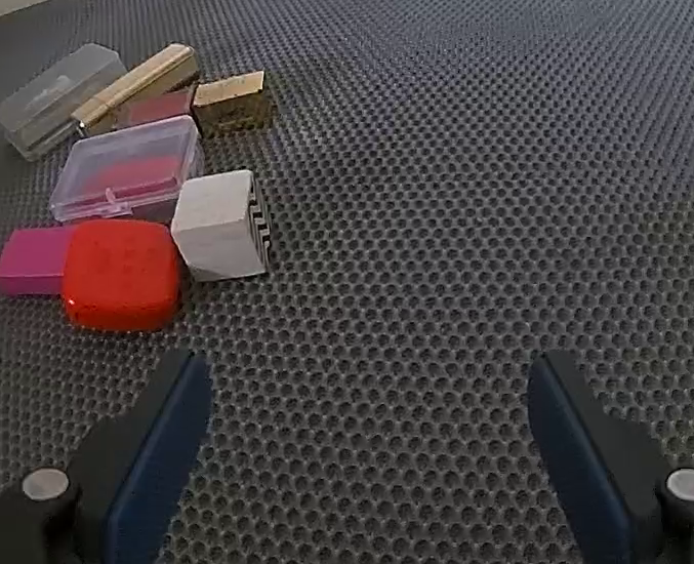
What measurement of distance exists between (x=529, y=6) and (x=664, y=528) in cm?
34.7

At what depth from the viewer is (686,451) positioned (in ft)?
0.559

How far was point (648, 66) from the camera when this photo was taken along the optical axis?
288 millimetres

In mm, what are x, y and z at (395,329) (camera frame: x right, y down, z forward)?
(17, 18, 230)

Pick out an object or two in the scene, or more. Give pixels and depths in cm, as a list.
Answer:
- red rounded case (121, 274): 23.9 cm
- white cube (222, 223): 23.4 cm
- pink block (34, 260): 26.5 cm
- pink insert (126, 168): 28.7 cm

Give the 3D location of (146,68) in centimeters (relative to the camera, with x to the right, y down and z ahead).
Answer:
(-12.6, -12.9, 36.2)

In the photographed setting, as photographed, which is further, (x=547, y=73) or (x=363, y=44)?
(x=363, y=44)

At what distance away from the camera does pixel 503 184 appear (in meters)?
0.260

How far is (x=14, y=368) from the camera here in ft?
0.837

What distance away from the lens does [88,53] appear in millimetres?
383

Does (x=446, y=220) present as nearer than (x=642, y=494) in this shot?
No

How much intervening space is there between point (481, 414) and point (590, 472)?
0.120 m

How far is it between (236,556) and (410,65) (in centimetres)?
26.1

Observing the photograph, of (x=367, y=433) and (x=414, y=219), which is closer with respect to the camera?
(x=367, y=433)

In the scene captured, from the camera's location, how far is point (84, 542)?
71 mm

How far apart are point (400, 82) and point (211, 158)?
10.8 cm

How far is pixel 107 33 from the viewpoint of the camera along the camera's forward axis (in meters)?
0.460

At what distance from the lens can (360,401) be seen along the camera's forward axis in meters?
0.211
